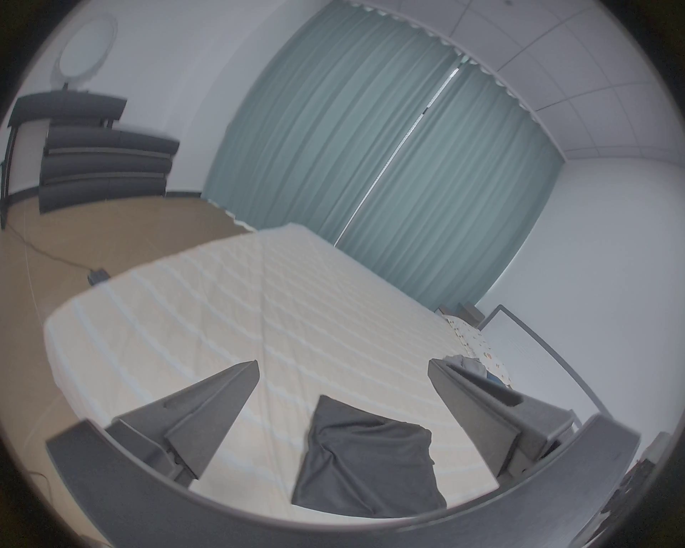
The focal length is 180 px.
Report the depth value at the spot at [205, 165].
150.9 cm

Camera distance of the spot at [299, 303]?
57.3 cm

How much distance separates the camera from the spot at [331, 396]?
35.7 cm

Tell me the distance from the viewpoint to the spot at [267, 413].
25.4 cm

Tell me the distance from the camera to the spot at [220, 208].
176.5 cm

